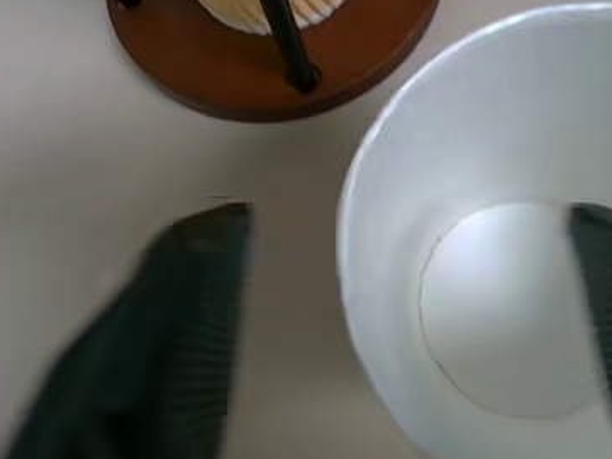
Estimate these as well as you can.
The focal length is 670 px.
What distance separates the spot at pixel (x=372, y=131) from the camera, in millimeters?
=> 103 mm.
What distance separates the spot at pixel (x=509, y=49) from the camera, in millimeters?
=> 107 mm.
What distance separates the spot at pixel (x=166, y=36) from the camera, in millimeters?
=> 198 mm.
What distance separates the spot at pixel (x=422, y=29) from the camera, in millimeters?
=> 194 mm.
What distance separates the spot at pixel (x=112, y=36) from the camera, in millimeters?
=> 207 mm.
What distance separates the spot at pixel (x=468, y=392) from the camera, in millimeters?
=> 150 mm.
